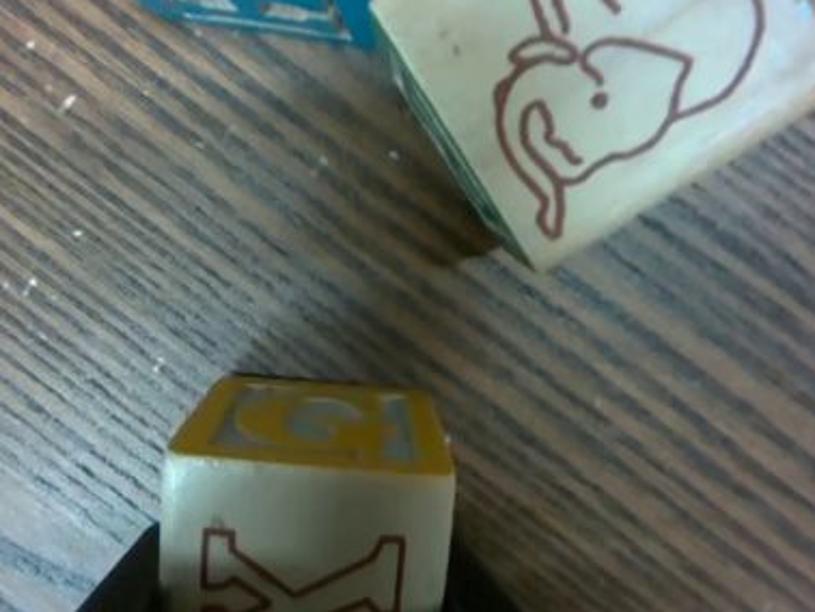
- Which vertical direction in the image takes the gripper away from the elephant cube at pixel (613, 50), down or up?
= down
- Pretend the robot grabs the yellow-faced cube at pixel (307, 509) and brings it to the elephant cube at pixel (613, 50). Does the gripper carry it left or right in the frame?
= right
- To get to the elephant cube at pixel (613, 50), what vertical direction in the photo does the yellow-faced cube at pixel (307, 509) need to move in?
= up
